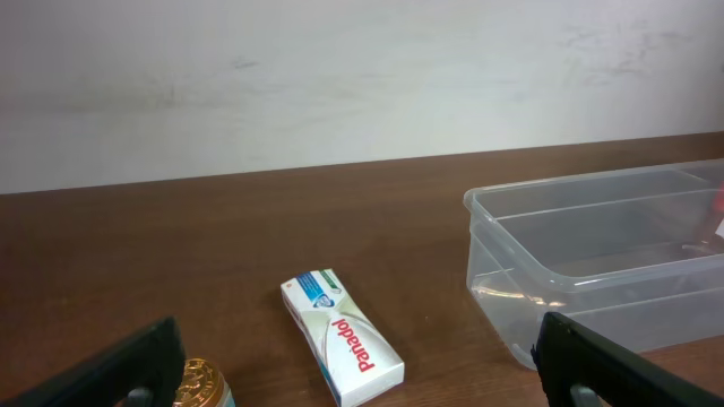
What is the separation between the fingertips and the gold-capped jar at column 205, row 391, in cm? Estimated at 16.4 centimeters.
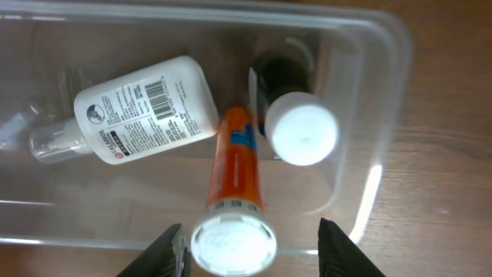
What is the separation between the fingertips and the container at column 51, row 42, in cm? Estimated at 21.9 centimeters.
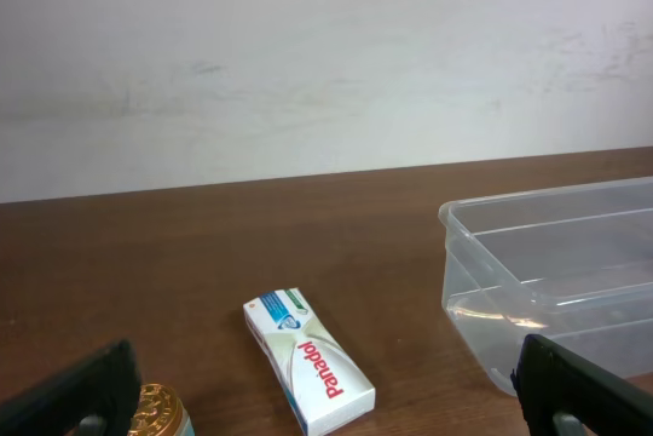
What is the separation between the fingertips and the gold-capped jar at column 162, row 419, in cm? Estimated at 16.4 centimeters.
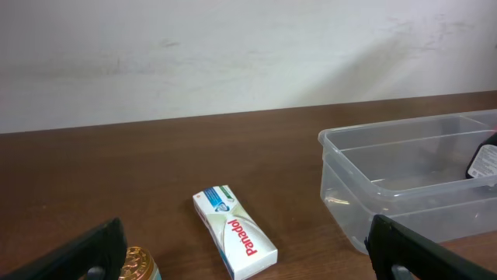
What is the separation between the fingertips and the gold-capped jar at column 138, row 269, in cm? Estimated at 16.4 centimeters.
